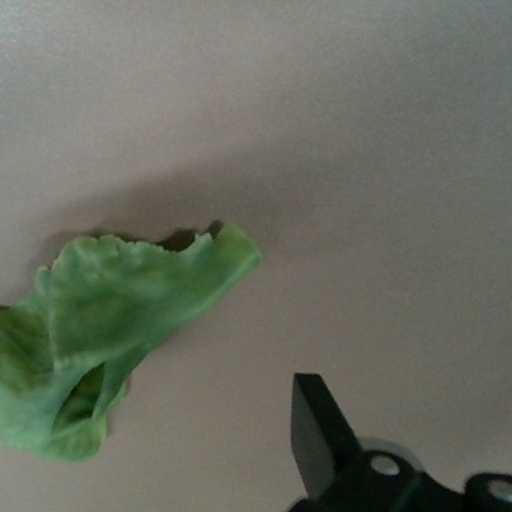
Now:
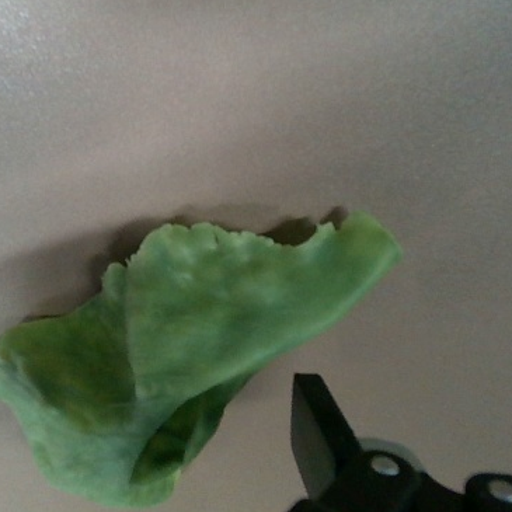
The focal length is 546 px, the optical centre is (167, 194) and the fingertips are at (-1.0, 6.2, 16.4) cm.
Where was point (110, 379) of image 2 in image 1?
[37, 355]
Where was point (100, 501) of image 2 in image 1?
[31, 452]
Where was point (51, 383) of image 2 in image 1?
out of view
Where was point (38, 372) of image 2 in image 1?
out of view
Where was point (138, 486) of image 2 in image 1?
[61, 439]
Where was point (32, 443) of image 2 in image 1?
out of view
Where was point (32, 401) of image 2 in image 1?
out of view
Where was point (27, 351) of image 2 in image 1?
out of view
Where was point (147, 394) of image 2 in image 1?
[62, 365]
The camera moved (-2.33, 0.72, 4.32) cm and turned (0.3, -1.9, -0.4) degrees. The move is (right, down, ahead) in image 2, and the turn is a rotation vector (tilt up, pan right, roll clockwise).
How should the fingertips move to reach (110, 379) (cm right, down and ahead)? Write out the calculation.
Match in image 1: (37, 355)
Lens distortion: small
With the camera's turn undone = (37, 355) rotated by (-0.3, 1.9, 0.4) degrees = (55, 356)
Parallax in x = 55 - 110 = -55 px
Pixels from centre = 55 - 167 = -112 px
Depth = (focal length * move right - pixels from centre * move ahead) / parallax = (546 * (-2.33) - (-112) * 4.32) / (-55) = (-1272.18 - (-483.84)) / (-55) = -788.34 / (-55) = 14.3 cm
Right of the camera = (x - centre x) * depth / focal length = (110 - 167) * 14.3 / 546 = -1.5 cm
Down from the camera = (y - centre y) * depth / focal length = (379 - 194) * 14.3 / 546 = 4.8 cm
Offset = (right, down, depth) - fingertips = (-1.5, 4.8, 14.3) - (-1.0, 6.2, 16.4) = (-0.5, -1.4, -2.1) cm
Between the fingers? maybe
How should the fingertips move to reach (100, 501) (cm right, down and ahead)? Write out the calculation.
Match in image 1: (31, 452)
Lens distortion: small
With the camera's turn undone = (31, 452) rotated by (-0.3, 1.9, 0.4) degrees = (48, 453)
Parallax in x = 48 - 100 = -52 px
Pixels from centre = 48 - 167 = -119 px
Depth = (focal length * move right - pixels from centre * move ahead) / parallax = (546 * (-2.33) - (-119) * 4.32) / (-52) = (-1272.18 - (-514.08)) / (-52) = -758.1 / (-52) = 14.6 cm
Right of the camera = (x - centre x) * depth / focal length = (100 - 167) * 14.6 / 546 = -1.8 cm
Down from the camera = (y - centre y) * depth / focal length = (501 - 194) * 14.6 / 546 = 8.2 cm
Offset = (right, down, depth) - fingertips = (-1.8, 8.2, 14.6) - (-1.0, 6.2, 16.4) = (-0.8, 2.0, -1.8) cm
Between the fingers? no
